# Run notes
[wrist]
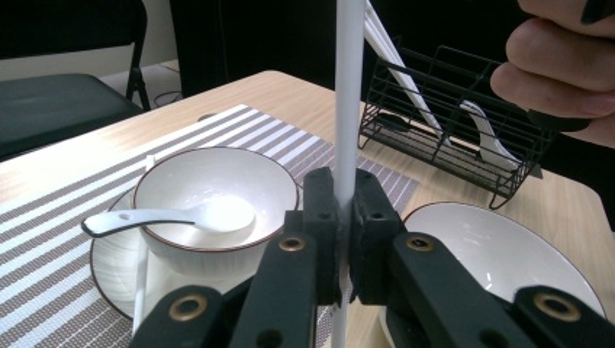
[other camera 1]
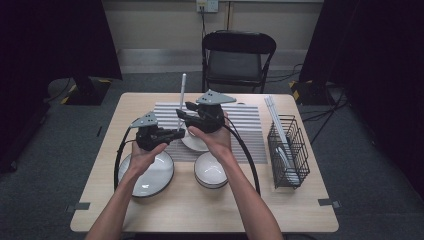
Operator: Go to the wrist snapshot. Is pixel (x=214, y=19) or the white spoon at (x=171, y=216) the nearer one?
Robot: Closer: the white spoon at (x=171, y=216)
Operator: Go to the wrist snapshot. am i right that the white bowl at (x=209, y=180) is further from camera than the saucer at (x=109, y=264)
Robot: Yes
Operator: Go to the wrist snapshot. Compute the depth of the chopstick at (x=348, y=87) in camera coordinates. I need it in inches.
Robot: Estimated at 3.0 inches.
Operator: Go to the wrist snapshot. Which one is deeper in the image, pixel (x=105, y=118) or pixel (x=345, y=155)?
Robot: Pixel (x=105, y=118) is deeper.
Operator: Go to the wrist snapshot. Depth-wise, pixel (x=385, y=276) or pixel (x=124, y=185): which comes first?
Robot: Pixel (x=385, y=276) is nearer the lens.
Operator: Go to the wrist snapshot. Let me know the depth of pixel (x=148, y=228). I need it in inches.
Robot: About 7.6 inches from the camera.
